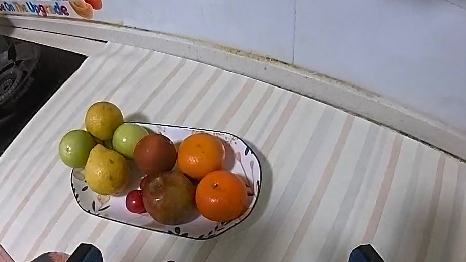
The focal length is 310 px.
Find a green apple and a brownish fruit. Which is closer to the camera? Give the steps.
Green apple: pixel (127, 137), depth: about 40.8 cm
Brownish fruit: pixel (169, 194), depth: about 34.6 cm
Compare the depths: 34.6 < 40.8
Answer: brownish fruit
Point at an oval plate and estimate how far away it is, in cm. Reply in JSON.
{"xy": [241, 162], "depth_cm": 41.2}
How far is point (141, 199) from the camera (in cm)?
38.2
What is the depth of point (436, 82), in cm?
33.7
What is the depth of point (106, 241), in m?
0.389
